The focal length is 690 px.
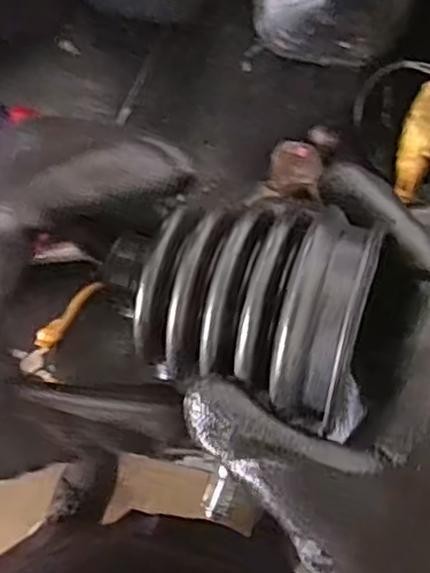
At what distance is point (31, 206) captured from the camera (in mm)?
192

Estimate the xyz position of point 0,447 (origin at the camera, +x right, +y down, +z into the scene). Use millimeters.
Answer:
(-68, 51, 216)

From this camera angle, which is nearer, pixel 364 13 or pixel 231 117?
pixel 364 13

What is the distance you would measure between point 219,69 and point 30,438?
0.439 m

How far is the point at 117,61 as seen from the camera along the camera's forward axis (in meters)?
0.583

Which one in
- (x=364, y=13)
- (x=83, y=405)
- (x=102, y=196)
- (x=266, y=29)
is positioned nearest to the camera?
(x=102, y=196)

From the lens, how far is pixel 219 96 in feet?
1.925

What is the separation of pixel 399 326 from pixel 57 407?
0.117m

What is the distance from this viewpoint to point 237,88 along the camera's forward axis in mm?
586

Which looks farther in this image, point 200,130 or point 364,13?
point 200,130

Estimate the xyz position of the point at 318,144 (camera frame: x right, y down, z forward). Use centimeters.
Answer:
(8.1, -11.1, 54.3)

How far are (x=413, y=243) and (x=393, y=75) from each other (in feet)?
1.321

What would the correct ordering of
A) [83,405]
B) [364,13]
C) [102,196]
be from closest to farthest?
[102,196], [83,405], [364,13]

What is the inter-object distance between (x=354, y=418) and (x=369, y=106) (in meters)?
0.401

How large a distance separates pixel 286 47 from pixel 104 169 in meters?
0.394

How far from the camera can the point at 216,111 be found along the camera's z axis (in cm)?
58.7

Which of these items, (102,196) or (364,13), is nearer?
(102,196)

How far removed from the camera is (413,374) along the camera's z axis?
22.9 centimetres

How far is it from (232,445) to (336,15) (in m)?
0.386

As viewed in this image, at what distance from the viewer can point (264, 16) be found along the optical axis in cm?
53.5

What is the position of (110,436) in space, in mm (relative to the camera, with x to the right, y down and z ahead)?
(-34, 49, 225)

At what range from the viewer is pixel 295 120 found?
581mm

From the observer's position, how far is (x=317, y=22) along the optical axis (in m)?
0.508
